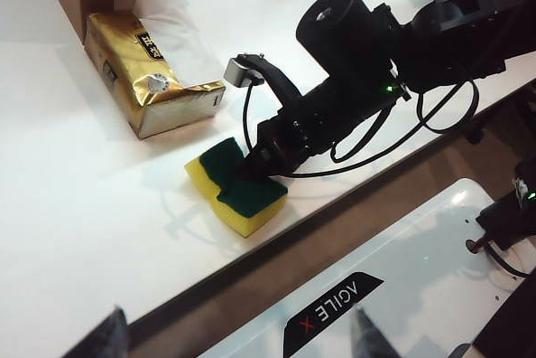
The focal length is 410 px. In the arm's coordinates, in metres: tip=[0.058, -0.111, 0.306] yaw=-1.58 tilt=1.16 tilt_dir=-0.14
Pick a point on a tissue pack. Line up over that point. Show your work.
Tissue pack: pixel (149, 78)
Where the gripper would land: below the image
Gap right in the image ≈ -0.066 m
Gap up in the image ≈ 0.290 m
Image right, in the arm's axes = (cos(yaw), sin(yaw)) = (cos(-1.58), sin(-1.58)) = (-0.009, -1.000)
Image up, in the arm's axes = (-sin(yaw), cos(yaw)) = (1.000, -0.009)
Move = gap right × image right + gap up × image up = -0.066 × (-0.009, -1.000) + 0.290 × (1.000, -0.009) = (0.291, 0.063) m
Target = tip + move = (0.058, -0.111) + (0.291, 0.063) = (0.349, -0.048) m
Distance to move = √(0.291² + 0.063²) = 0.298 m
Lined up already (within 0.02 m)? 0.298 ≥ 0.02, so no
